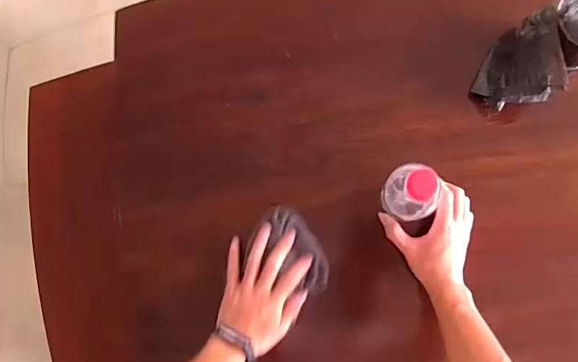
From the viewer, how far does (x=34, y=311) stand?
1.68 meters

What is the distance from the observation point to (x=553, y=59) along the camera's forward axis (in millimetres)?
460

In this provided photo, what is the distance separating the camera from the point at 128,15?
26.55 inches

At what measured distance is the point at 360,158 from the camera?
60.5cm

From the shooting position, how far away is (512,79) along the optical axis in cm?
52.3

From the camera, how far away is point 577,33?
1.398 feet

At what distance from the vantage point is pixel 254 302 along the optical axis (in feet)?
1.84

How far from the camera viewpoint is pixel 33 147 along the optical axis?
960 mm
